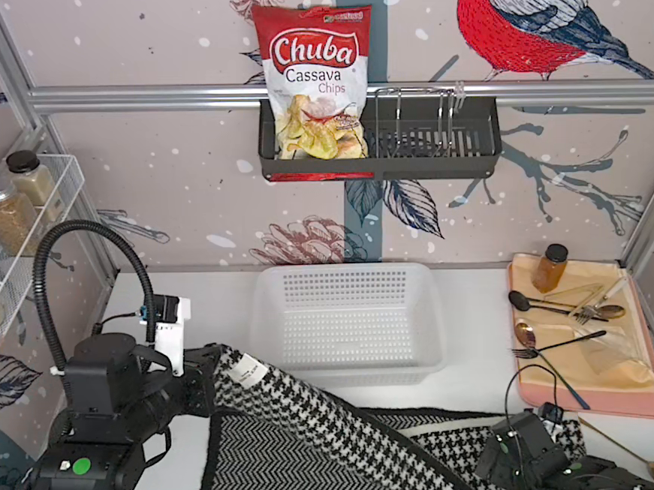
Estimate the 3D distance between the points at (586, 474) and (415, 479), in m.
0.295
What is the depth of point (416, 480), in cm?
87.2
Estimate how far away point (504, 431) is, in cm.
72.8
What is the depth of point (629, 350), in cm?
107.9
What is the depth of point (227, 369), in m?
0.751
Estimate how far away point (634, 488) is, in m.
0.578
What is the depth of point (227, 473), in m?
0.919
